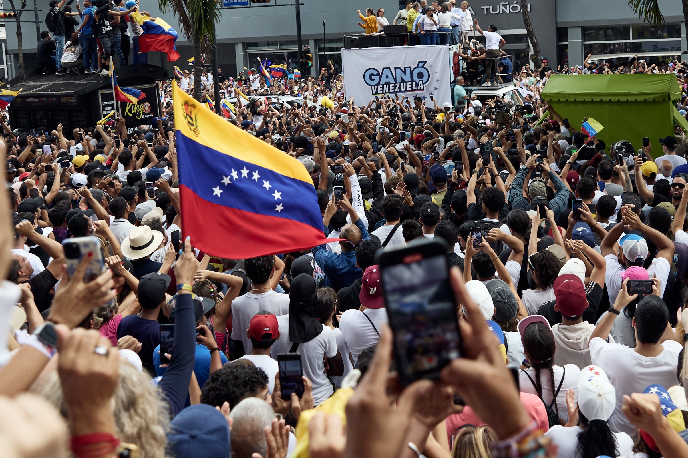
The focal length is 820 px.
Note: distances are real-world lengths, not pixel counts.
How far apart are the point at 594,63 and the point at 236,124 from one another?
80.7ft

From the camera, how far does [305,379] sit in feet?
14.2

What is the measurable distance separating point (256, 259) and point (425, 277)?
4.73 m

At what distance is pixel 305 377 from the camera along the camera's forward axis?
500cm

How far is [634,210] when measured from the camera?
6947mm

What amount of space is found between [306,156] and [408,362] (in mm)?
11985

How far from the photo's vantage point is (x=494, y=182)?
10.1 m

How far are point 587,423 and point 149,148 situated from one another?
1091 centimetres

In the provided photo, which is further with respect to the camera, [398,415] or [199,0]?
[199,0]

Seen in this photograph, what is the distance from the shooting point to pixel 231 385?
400cm

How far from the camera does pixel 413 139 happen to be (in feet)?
46.2

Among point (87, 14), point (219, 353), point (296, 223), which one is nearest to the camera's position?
point (219, 353)

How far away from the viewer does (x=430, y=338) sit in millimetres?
1684

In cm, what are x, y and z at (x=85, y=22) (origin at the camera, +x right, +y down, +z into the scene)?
(-603, -489, 1978)

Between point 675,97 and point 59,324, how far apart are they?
43.2ft

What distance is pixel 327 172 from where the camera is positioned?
34.9 ft

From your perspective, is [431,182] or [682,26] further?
[682,26]

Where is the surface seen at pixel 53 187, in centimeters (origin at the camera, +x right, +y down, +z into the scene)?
(-360, -55, 1070)

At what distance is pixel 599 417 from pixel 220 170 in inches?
148

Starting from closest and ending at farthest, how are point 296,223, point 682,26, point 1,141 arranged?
point 1,141 < point 296,223 < point 682,26

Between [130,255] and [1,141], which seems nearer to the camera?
[1,141]

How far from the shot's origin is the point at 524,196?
30.8 feet

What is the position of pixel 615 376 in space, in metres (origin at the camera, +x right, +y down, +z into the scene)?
(1.55, 0.84, 4.62)
